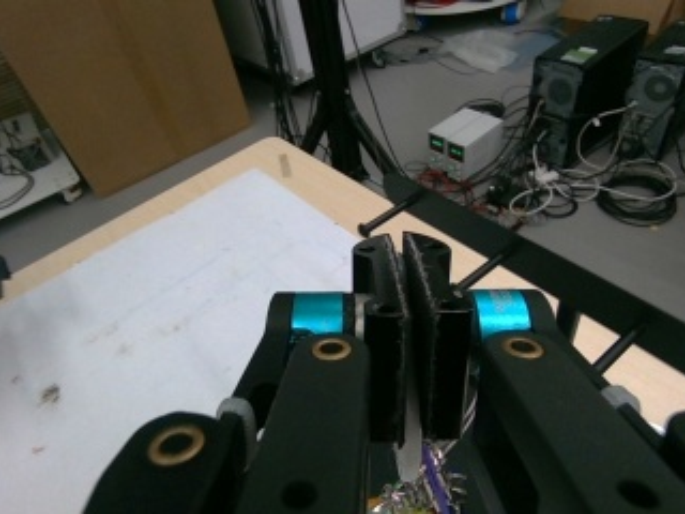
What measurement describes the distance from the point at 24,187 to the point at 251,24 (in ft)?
3.781

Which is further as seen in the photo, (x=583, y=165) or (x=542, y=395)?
(x=583, y=165)

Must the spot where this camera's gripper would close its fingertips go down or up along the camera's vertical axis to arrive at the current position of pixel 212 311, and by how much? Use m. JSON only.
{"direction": "down", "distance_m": 0.050}

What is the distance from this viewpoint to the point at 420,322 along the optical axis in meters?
0.087

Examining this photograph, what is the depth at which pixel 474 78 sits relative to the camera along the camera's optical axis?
2.104 metres

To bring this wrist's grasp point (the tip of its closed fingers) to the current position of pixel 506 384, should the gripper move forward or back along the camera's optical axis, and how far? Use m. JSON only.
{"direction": "back", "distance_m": 0.050}

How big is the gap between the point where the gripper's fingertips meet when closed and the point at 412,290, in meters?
0.017

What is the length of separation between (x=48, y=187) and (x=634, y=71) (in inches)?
82.52

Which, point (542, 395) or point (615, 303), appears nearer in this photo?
point (542, 395)

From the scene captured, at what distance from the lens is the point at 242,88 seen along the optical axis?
93.37 inches

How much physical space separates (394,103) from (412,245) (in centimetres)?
208.5

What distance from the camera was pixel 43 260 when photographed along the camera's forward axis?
0.623 meters

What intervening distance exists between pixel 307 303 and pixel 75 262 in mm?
618

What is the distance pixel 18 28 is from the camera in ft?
4.759

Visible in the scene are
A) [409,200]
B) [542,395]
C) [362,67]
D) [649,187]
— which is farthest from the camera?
[362,67]

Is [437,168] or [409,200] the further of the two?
[437,168]

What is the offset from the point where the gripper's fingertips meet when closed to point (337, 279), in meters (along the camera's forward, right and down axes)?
(0.369, -0.016, 0.017)

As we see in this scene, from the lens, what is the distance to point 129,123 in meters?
1.784

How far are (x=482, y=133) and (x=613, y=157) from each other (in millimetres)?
441

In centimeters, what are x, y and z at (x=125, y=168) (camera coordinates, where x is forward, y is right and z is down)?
(186.0, -86.6, -35.4)

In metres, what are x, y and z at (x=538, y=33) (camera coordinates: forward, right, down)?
(2.303, 0.981, -1.121)

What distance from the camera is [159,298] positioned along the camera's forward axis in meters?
0.509

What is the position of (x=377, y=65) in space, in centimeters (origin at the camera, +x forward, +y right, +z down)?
(236.5, 18.0, -97.7)

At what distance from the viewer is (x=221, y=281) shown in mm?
511

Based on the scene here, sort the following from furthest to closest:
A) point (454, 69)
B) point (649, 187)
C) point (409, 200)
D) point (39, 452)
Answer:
point (454, 69), point (649, 187), point (39, 452), point (409, 200)

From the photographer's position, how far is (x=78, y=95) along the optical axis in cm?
163.8

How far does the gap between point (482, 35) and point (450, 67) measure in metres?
0.361
